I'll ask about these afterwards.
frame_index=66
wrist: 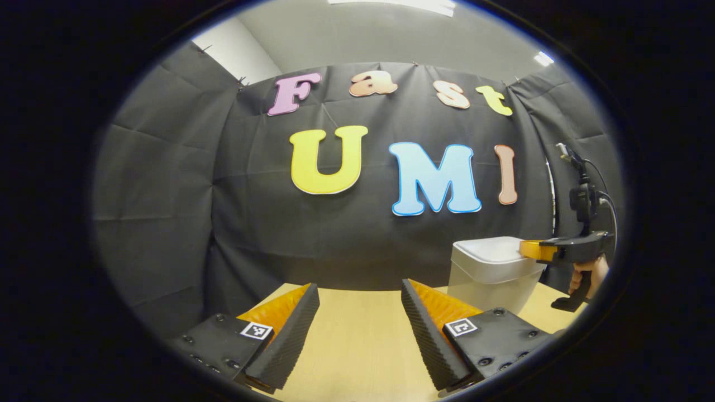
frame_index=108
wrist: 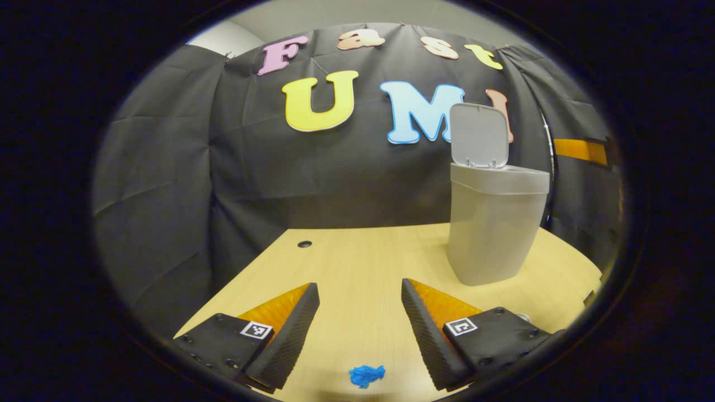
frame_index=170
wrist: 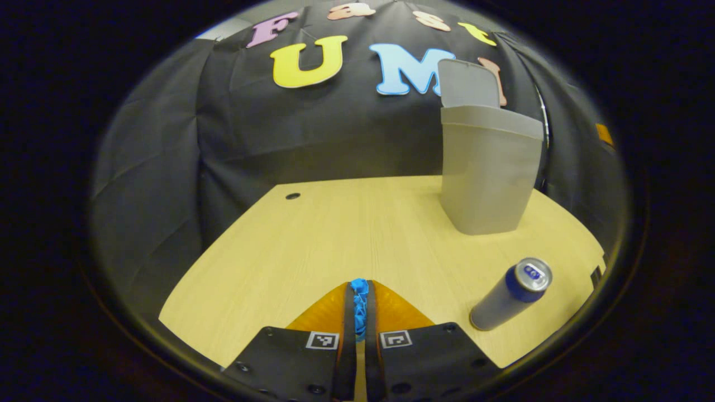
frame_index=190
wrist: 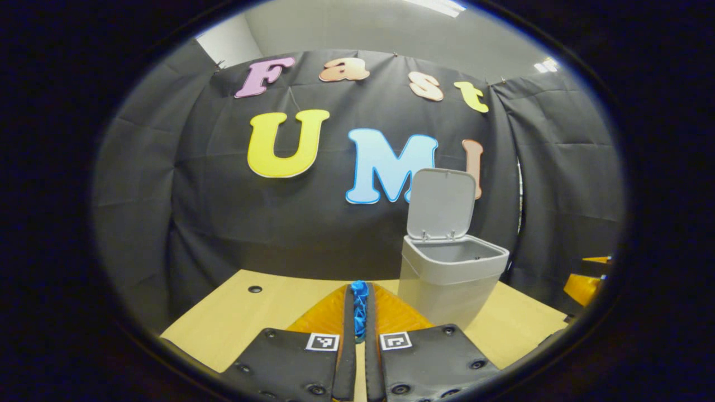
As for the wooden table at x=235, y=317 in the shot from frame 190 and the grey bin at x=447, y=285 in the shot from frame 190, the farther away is the wooden table.
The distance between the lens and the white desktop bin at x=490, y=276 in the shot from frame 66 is 0.263 meters.
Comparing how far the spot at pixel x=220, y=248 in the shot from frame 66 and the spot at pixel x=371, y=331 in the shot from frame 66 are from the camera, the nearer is the spot at pixel x=371, y=331 in the shot from frame 66.
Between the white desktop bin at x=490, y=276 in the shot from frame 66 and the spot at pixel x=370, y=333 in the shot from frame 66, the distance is 0.389 meters.
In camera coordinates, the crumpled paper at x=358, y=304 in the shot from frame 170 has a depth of 0.097 meters.
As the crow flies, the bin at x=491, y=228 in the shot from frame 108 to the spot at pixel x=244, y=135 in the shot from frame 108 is 1.063 meters.
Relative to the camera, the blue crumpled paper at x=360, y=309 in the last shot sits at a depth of 0.083 meters.
